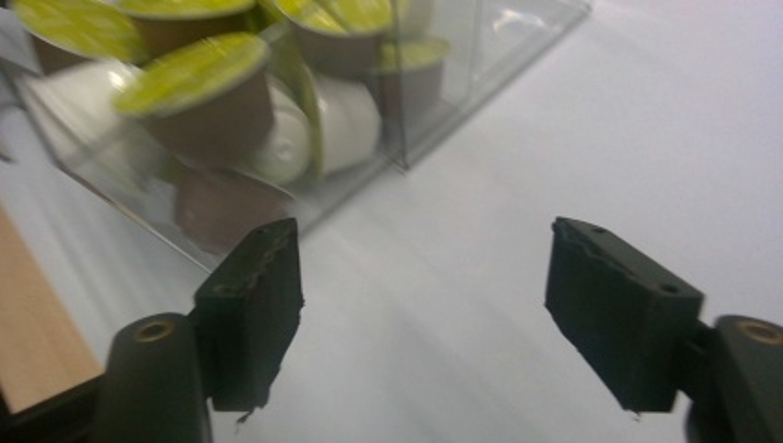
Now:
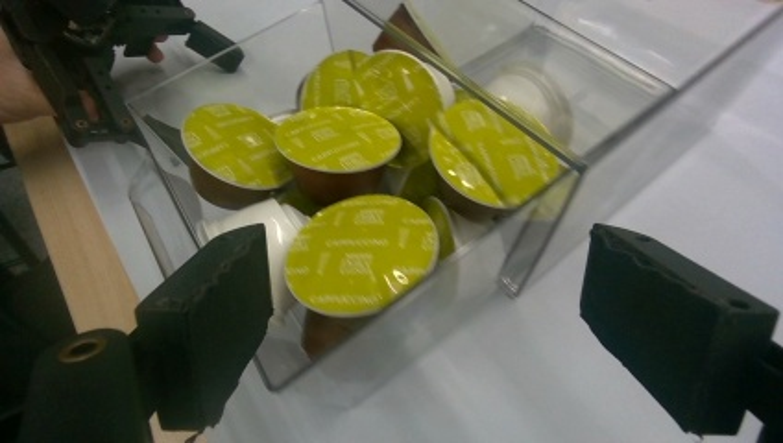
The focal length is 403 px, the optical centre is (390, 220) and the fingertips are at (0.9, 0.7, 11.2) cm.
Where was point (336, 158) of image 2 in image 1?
[174, 7]
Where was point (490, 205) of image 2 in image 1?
[333, 34]
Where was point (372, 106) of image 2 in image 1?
out of view
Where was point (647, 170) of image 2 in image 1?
[522, 45]
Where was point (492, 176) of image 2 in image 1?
[334, 9]
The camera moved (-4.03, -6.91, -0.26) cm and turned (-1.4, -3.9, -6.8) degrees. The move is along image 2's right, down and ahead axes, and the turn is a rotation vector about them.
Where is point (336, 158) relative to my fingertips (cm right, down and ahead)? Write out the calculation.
Match in image 1: (174, 7)
Lens distortion: small
Without the rotation = (174, 7) rotated by (1.4, 3.9, 6.8) degrees = (232, -21)
Disparity in y = -21 - 158 = -179 px
Pixels from centre = -21 - 220 = -241 px
Depth = (focal length * move down - pixels from centre * move ahead) / disparity = (403 * (-6.91) - (-241) * (-0.26)) / (-179) = (-2784.73 - 62.66) / (-179) = -2847.39 / (-179) = 15.9 cm
Right of the camera = (x - centre x) * depth / focal length = (336 - 390) * 15.9 / 403 = -2.1 cm
Down from the camera = (y - centre y) * depth / focal length = (158 - 220) * 15.9 / 403 = -2.4 cm
Offset = (right, down, depth) - fingertips = (-2.1, -2.4, 15.9) - (0.9, 0.7, 11.2) = (-3.0, -3.1, 4.7) cm
Would closing now pinch that exact spot? no
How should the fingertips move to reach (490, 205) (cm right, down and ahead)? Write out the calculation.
Match in image 1: (333, 34)
Lens distortion: small
Without the rotation = (333, 34) rotated by (1.4, 3.9, 6.8) degrees = (383, 19)
Disparity in y = 19 - 205 = -186 px
Pixels from centre = 19 - 220 = -201 px
Depth = (focal length * move down - pixels from centre * move ahead) / disparity = (403 * (-6.91) - (-201) * (-0.26)) / (-186) = (-2784.73 - 52.26) / (-186) = -2836.99 / (-186) = 15.3 cm
Right of the camera = (x - centre x) * depth / focal length = (490 - 390) * 15.3 / 403 = 3.8 cm
Down from the camera = (y - centre y) * depth / focal length = (205 - 220) * 15.3 / 403 = -0.6 cm
Offset = (right, down, depth) - fingertips = (3.8, -0.6, 15.3) - (0.9, 0.7, 11.2) = (2.9, -1.3, 4.1) cm
Would closing now pinch that exact spot? no
